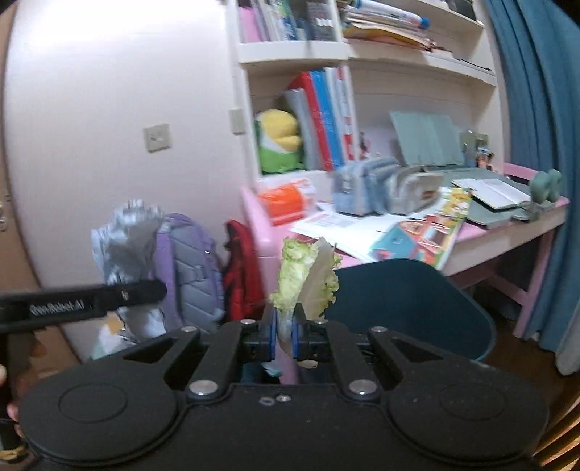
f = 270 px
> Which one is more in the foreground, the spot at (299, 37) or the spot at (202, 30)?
spot at (299, 37)
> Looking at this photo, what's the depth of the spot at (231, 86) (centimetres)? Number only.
79
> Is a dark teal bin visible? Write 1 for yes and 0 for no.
1
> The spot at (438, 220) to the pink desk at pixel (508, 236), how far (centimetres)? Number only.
29
